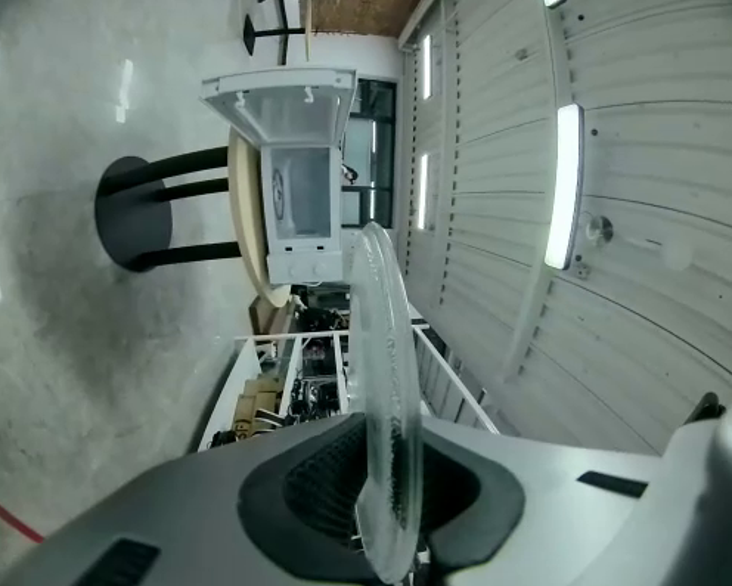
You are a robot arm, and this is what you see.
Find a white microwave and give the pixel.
(x=295, y=182)
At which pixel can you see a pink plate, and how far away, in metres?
This image doesn't seem to have a pink plate in it.
